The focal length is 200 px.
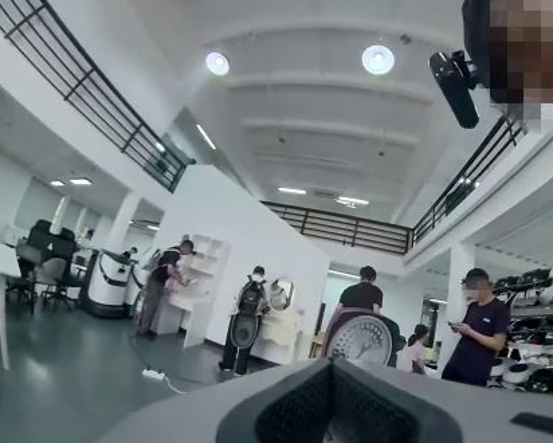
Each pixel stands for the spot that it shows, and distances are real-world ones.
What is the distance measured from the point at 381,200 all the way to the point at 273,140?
4807 millimetres

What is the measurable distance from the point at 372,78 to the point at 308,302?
5.22 m

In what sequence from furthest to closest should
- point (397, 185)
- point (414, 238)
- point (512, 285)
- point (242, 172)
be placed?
point (242, 172)
point (397, 185)
point (414, 238)
point (512, 285)

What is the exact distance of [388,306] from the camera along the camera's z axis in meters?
4.72

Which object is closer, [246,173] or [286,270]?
[286,270]

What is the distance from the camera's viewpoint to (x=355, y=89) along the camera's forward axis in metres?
4.57

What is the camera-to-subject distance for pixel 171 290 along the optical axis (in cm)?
338.5

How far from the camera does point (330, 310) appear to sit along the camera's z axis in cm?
514.0

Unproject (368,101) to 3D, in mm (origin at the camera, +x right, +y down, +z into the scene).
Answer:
(2203, -3238, 4691)

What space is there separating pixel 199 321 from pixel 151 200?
2.93 meters

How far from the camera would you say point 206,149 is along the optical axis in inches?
298.25

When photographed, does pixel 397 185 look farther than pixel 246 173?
No

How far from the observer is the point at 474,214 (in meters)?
1.70

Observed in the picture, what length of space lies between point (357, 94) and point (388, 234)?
12.361ft

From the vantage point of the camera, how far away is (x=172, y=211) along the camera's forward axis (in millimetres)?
4747

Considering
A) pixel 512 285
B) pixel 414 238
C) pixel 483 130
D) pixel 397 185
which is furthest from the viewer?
pixel 397 185

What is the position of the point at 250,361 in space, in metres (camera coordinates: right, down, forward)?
(-0.520, 2.209, 2.832)

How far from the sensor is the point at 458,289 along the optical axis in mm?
1771

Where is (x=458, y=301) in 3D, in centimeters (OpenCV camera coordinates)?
(219.3, 92.0, 170.9)

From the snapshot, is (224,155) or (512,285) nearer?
(512,285)

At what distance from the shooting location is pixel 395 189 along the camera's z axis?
684.9 cm

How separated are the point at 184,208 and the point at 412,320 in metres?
6.57

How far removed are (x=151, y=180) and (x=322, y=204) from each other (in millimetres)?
6786
